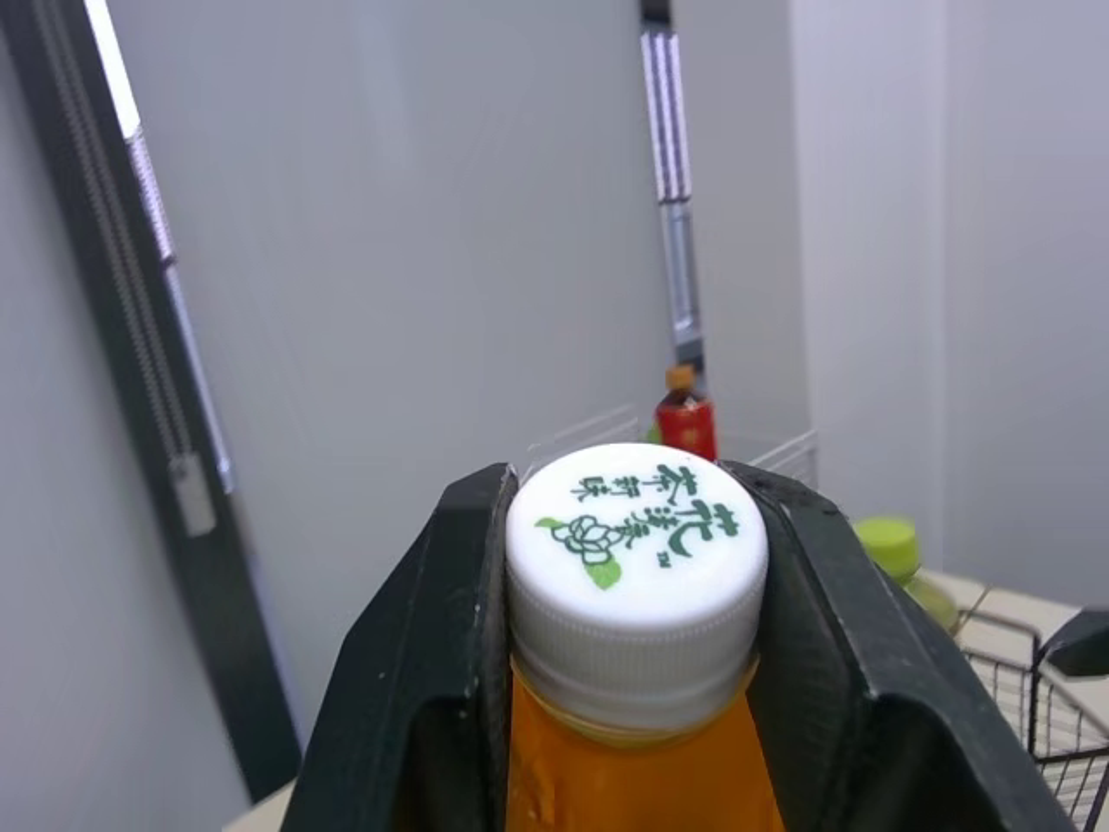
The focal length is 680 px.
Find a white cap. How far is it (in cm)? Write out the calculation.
Position in the image: (636, 541)
Edges: (636, 444), (636, 728)
Size in pixels = 728 - 444 = 284 px
Actual size ≈ 3.4 cm
Distance from the camera = focal length · actual size / size in pixels = 680 · 3.4 / 284 = 8.1 cm
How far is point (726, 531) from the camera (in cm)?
7.7
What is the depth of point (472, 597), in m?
0.065
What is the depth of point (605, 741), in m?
0.079
